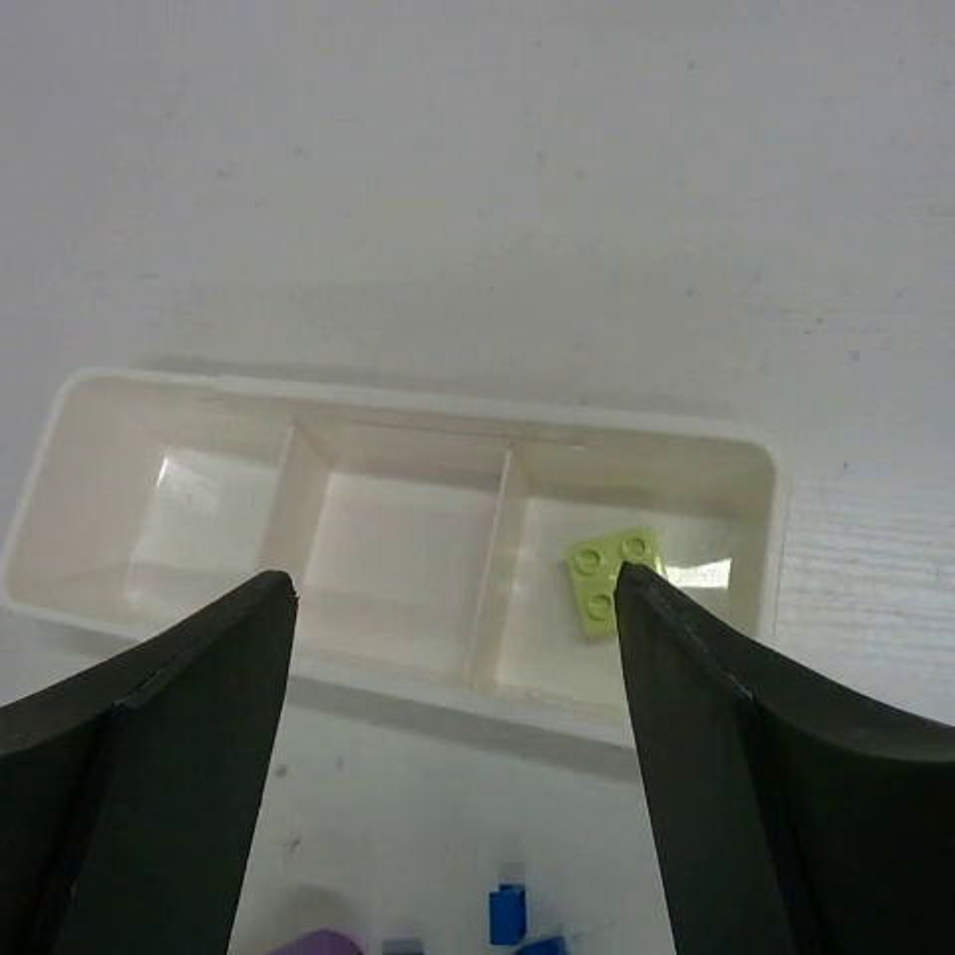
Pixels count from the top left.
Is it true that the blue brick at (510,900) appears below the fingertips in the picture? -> Yes.
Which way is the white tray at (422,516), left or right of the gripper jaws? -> Left for the white tray at (422,516).
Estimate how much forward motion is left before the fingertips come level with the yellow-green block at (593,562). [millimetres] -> Estimated 72 mm.
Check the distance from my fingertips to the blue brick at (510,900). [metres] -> It measures 0.161 m.
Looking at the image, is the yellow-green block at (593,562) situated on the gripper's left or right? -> Right, that's it.
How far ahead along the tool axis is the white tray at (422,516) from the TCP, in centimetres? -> Something like 11.1 cm.
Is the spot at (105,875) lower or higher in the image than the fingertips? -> The spot at (105,875) is lower in the image.
